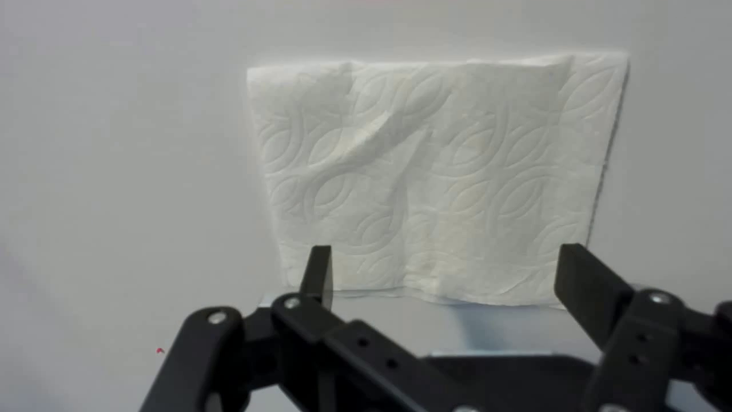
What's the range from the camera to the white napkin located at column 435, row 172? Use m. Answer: 0.225 metres.
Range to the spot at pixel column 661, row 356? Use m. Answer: 0.086 metres.
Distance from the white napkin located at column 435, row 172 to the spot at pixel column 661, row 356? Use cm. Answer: 14.9 centimetres.
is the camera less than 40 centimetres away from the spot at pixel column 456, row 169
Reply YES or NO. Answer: YES.
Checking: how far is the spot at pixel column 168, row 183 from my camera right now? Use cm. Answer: 25.3 centimetres.
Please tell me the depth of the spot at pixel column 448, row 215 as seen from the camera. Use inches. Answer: 9.3 inches.
